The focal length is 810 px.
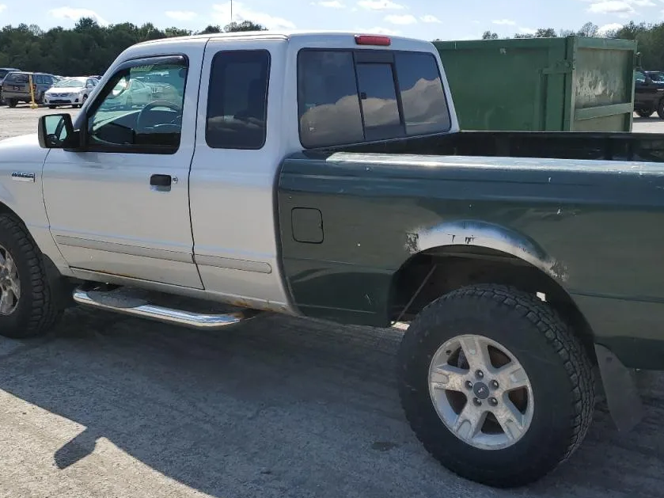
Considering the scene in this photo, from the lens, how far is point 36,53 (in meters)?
79.3

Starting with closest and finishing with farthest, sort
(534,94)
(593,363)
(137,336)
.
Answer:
(593,363) < (137,336) < (534,94)

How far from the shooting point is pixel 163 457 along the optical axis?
414cm

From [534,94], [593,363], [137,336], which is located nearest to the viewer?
[593,363]

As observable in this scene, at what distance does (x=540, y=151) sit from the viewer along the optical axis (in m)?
5.39

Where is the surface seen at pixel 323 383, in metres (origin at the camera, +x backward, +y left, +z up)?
(-4.98, 0.05, -0.82)

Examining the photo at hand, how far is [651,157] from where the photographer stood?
16.1 ft

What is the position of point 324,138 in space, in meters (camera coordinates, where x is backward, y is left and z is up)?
(-4.50, 0.04, 0.61)

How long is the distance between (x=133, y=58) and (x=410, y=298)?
229 cm

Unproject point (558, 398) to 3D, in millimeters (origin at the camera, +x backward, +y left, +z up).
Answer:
(-3381, -961, -636)

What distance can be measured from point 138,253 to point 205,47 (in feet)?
4.25

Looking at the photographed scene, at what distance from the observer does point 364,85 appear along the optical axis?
4.83 metres

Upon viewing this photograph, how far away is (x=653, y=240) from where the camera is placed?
3.09 meters

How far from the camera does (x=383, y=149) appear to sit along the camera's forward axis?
15.9ft

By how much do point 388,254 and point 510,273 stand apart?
0.60 meters

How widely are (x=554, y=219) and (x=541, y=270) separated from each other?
259mm

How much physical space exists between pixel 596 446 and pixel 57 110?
32.9 metres

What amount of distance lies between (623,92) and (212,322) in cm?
709

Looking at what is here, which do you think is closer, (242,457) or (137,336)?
(242,457)

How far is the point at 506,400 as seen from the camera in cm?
360

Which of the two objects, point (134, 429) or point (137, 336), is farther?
point (137, 336)

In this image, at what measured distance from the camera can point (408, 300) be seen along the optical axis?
13.7 ft

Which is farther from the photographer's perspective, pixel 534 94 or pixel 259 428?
pixel 534 94
